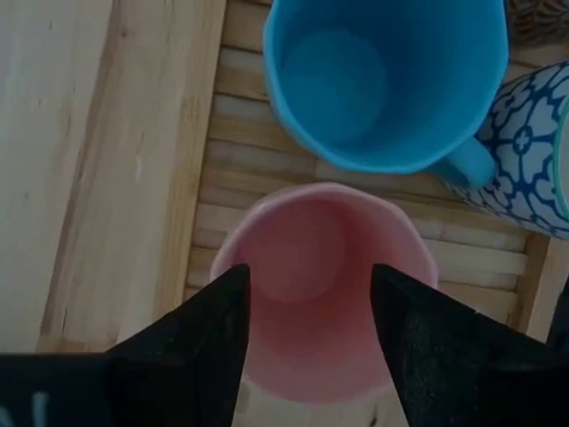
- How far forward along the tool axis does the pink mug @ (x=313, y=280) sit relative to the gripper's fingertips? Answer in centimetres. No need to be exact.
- 11 centimetres from the fingertips.
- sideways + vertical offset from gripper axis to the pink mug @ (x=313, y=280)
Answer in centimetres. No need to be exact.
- Move the gripper 1 centimetre to the right and 6 centimetres down.
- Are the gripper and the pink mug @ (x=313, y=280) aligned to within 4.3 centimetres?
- no
